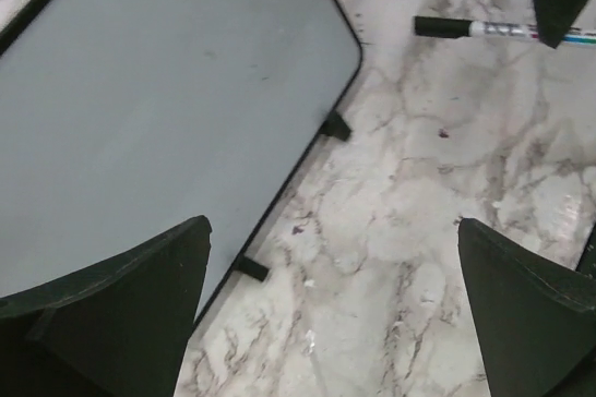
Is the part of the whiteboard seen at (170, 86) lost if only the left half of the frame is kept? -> no
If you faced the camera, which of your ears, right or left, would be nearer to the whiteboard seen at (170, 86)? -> right
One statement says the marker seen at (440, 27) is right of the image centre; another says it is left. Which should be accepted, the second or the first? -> the first
